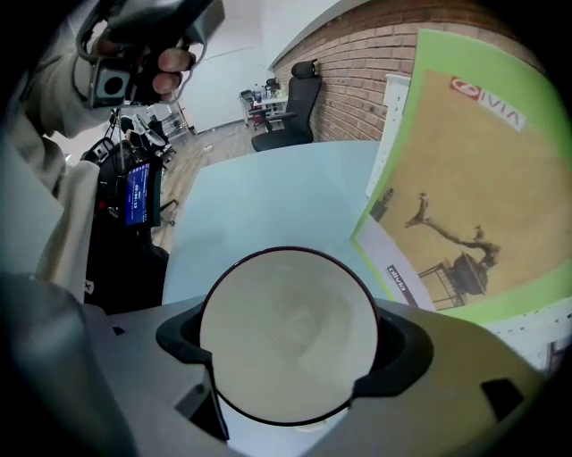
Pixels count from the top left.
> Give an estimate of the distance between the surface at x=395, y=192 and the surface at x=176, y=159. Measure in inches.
151.8
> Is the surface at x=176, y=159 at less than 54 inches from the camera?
no
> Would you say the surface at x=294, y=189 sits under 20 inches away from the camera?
yes
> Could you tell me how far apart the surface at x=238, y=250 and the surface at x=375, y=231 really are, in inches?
7.9
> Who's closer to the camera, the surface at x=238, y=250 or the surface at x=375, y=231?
surface at x=375, y=231
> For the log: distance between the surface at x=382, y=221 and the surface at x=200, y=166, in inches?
104.3
